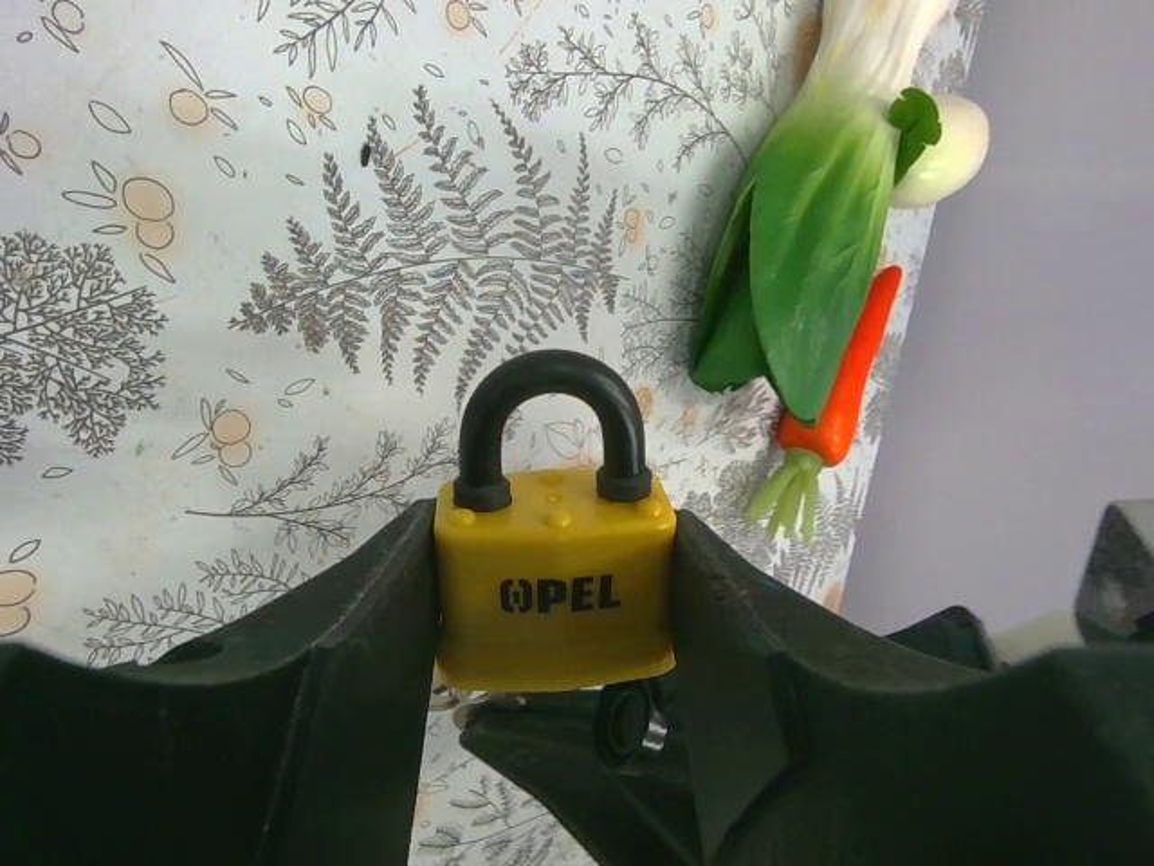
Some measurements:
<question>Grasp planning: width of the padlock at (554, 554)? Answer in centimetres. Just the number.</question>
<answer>4</answer>
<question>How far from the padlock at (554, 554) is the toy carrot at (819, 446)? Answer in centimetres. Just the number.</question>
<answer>32</answer>
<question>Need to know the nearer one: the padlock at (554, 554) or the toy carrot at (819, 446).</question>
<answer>padlock</answer>
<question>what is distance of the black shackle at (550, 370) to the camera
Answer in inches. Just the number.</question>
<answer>5</answer>
